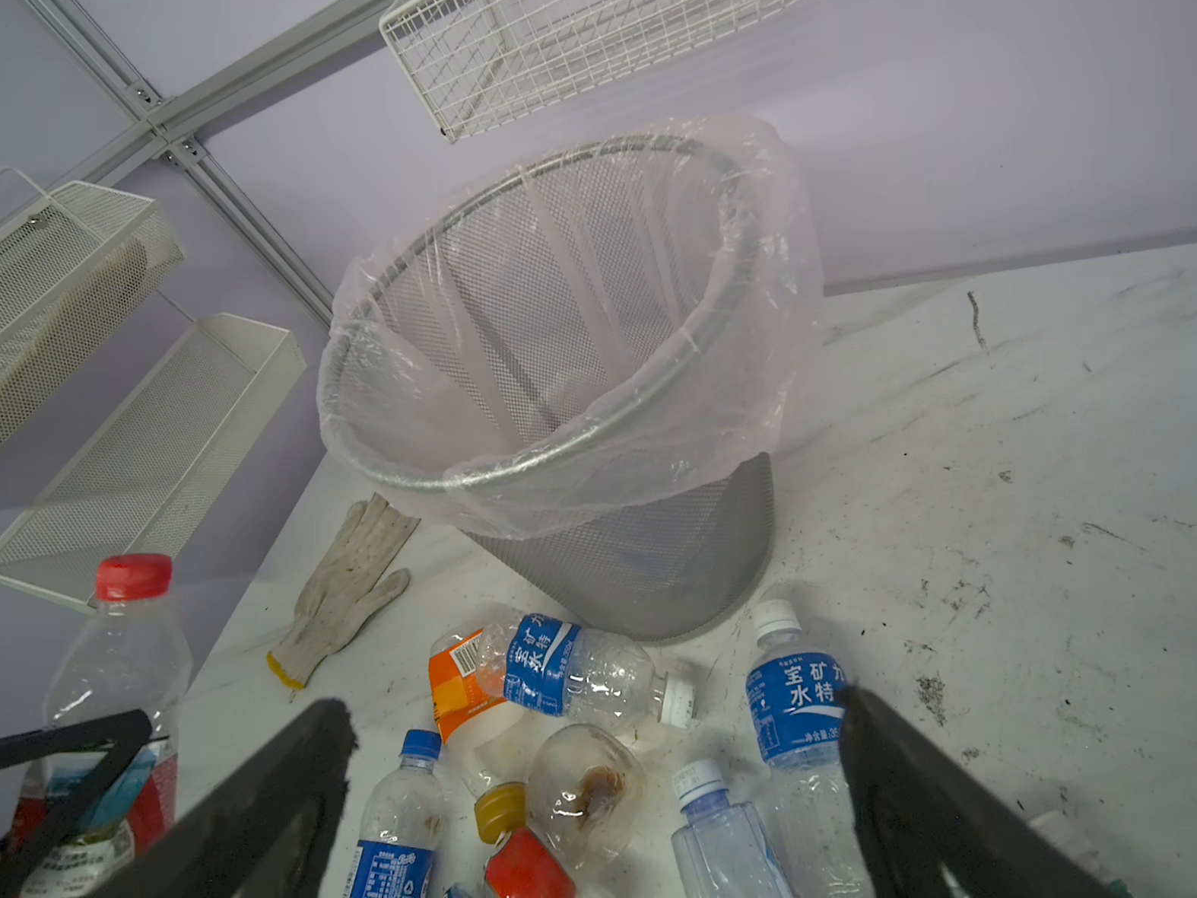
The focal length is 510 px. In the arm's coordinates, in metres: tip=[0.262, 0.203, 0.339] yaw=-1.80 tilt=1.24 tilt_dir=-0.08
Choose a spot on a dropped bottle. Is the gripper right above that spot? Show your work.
Dropped bottle: pixel (405, 813)
Where the gripper would land: (802, 863)
Gap right in the picture ≈ -0.265 m
Gap up in the picture ≈ 0.035 m
Picture right, in the arm's axes = (cos(yaw), sin(yaw)) = (cos(-1.80), sin(-1.80)) = (-0.227, -0.974)
Picture up, in the arm's axes = (-sin(yaw), cos(yaw)) = (0.974, -0.227)
Move = gap right · picture right + gap up · picture up = -0.265 · (-0.227, -0.974) + 0.035 · (0.974, -0.227) = (0.094, 0.250) m
Goal = tip + move = (0.262, 0.203) + (0.094, 0.250) = (0.356, 0.453) m
Distance to move = √(0.094² + 0.250²) = 0.267 m
Lined up (within 0.02 m)? 0.267 ≥ 0.02, so no
